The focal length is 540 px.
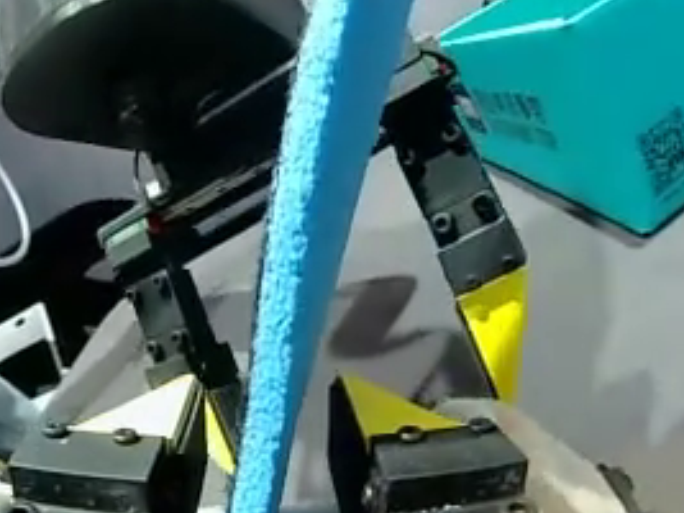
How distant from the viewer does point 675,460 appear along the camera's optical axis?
0.573 ft

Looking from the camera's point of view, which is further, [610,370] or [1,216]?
[1,216]

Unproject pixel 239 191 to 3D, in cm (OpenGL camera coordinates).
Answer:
(-3.4, 2.2, -18.0)

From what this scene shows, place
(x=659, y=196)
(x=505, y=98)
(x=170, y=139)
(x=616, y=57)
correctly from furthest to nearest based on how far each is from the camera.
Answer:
(x=505, y=98) → (x=659, y=196) → (x=616, y=57) → (x=170, y=139)

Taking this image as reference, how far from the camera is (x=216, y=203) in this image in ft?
0.598

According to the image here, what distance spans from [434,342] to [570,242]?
11.7cm

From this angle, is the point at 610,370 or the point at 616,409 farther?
the point at 610,370

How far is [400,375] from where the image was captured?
0.337m

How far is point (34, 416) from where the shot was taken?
1.150 metres

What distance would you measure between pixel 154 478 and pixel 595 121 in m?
0.302

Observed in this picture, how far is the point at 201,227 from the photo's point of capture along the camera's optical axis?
0.652 feet

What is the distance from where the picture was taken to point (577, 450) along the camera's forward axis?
212 millimetres

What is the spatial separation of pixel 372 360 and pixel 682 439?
223 millimetres

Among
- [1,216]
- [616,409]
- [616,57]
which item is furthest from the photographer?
[1,216]

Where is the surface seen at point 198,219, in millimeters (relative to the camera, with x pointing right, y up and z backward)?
(-50, 13, -186)

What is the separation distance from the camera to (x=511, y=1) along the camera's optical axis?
58.9 centimetres

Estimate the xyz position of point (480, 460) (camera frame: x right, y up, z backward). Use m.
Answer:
(0.023, -0.033, -0.081)

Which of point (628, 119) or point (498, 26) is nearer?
point (628, 119)

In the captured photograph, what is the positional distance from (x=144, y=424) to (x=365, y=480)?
0.133 ft

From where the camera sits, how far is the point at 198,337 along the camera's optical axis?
18.1cm

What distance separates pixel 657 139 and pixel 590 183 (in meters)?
0.067

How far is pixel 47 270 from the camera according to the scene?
7.984 ft

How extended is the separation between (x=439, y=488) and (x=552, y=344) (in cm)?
22.7
